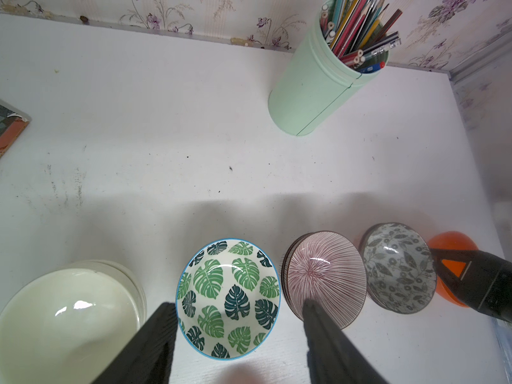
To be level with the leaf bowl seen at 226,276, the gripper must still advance 14.9 centimetres.
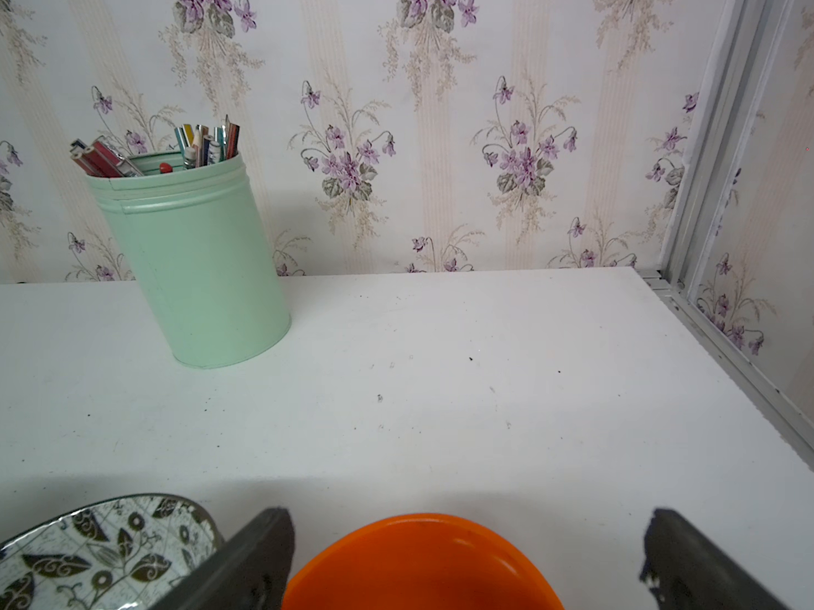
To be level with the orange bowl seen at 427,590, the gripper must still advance 3.0 centimetres.
